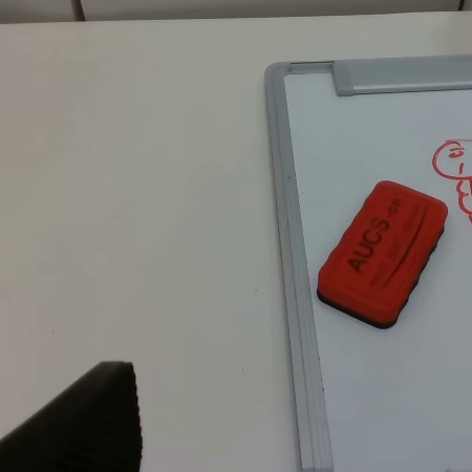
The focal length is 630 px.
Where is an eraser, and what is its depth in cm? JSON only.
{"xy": [384, 253], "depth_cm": 43.0}
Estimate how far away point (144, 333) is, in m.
0.412
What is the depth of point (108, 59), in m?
0.592
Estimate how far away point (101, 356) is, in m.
0.400
